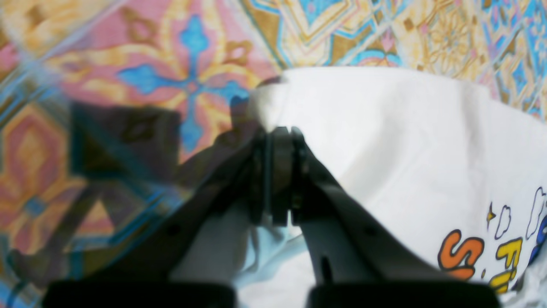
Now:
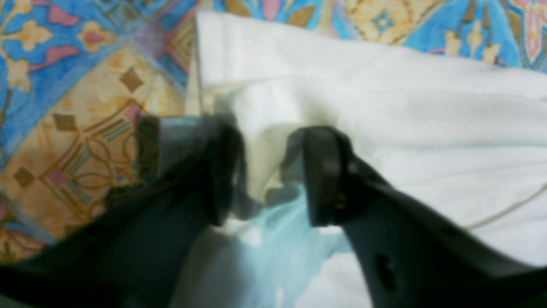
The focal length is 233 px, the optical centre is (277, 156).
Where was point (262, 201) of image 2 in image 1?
out of view
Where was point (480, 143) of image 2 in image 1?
out of view
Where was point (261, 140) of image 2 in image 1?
out of view
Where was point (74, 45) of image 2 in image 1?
out of view
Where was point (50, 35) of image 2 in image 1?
out of view
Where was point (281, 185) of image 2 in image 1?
out of view
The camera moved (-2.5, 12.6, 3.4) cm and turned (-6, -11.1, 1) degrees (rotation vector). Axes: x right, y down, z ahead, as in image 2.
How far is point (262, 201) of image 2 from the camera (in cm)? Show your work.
In image 1: out of view, so can't triangulate
Estimated depth ≈ 11.4 cm
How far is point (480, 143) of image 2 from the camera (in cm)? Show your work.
In image 1: out of view, so can't triangulate
Estimated depth ≈ 13.4 cm
